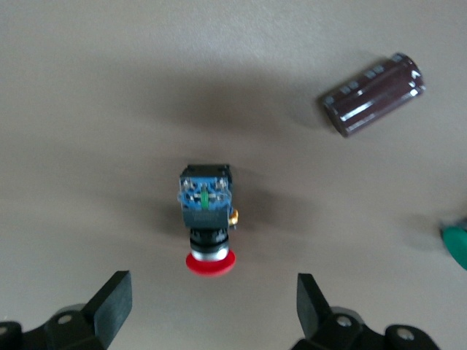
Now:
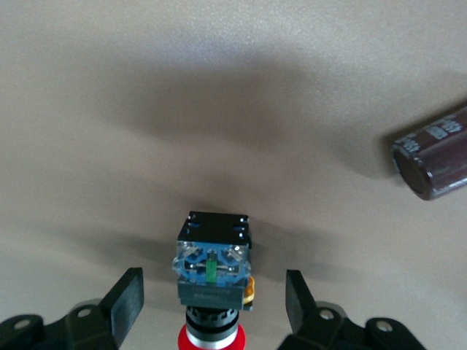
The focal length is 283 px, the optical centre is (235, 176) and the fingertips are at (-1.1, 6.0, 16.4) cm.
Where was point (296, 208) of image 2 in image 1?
[263, 156]
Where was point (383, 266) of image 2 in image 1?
[334, 197]
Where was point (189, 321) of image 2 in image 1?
[192, 242]
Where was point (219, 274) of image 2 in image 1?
[210, 201]
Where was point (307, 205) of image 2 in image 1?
[271, 153]
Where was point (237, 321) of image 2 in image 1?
[227, 241]
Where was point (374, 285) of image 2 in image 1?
[330, 213]
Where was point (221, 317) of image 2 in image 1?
[214, 236]
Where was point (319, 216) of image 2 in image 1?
[281, 161]
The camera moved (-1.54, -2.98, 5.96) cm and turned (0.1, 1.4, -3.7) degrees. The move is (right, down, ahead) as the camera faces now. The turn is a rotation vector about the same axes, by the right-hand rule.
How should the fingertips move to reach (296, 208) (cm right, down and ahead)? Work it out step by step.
Same point in image 1: (263, 156)
Lens distortion: small
Corrected for the turn = (263, 156) rotated by (-0.1, -1.4, 3.7) degrees = (257, 158)
Disparity in y = 158 - 208 = -50 px
Pixels from centre = 158 - 176 = -18 px
Depth = (focal length * move down - pixels from centre * move ahead) / disparity = (283 * (-2.98) - (-18) * 5.96) / (-50) = (-843.34 - (-107.28)) / (-50) = -736.06 / (-50) = 14.7 cm
Right of the camera = (x - centre x) * depth / focal length = (296 - 235) * 14.7 / 283 = 3.2 cm
Down from the camera = (y - centre y) * depth / focal length = (208 - 176) * 14.7 / 283 = 1.7 cm
From the fingertips = (right, down, depth) - fingertips = (3.2, 1.7, 14.7) - (-1.1, 6.0, 16.4) = (4.3, -4.3, -1.7) cm
Between the fingers? no
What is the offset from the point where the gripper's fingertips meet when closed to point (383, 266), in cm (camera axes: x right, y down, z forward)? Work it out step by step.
Same point in image 1: (334, 197)
Lens distortion: small
Corrected for the turn = (334, 197) rotated by (-0.1, -1.4, 3.7) degrees = (325, 203)
Disparity in y = 203 - 266 = -63 px
Pixels from centre = 203 - 176 = 27 px
Depth = (focal length * move down - pixels from centre * move ahead) / disparity = (283 * (-2.98) - 27 * 5.96) / (-63) = (-843.34 - 160.92) / (-63) = -1004.26 / (-63) = 15.9 cm
Right of the camera = (x - centre x) * depth / focal length = (383 - 235) * 15.9 / 283 = 8.3 cm
Down from the camera = (y - centre y) * depth / focal length = (266 - 176) * 15.9 / 283 = 5.1 cm
From the fingertips = (right, down, depth) - fingertips = (8.3, 5.1, 15.9) - (-1.1, 6.0, 16.4) = (9.4, -0.9, -0.5) cm
Between the fingers? no
